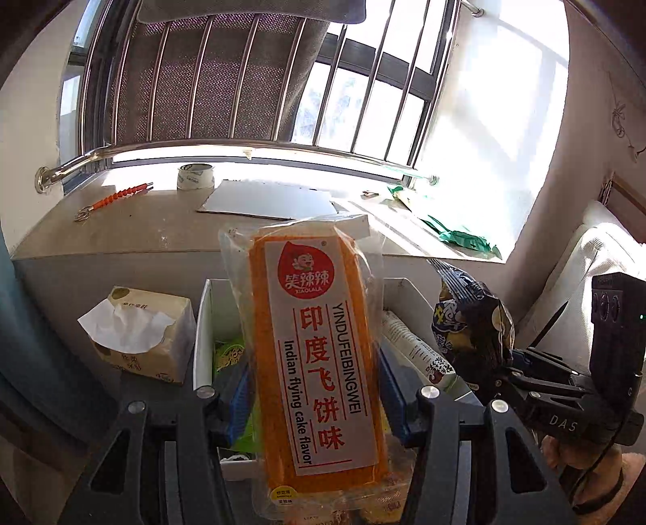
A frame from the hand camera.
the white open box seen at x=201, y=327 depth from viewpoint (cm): 22.6
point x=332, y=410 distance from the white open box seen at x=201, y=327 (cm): 18.2
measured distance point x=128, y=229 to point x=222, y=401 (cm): 39.9
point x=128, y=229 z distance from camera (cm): 32.2
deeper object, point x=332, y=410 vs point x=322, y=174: point x=322, y=174
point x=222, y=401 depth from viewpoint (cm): 7.4
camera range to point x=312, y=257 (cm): 11.5
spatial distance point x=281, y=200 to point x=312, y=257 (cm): 42.9
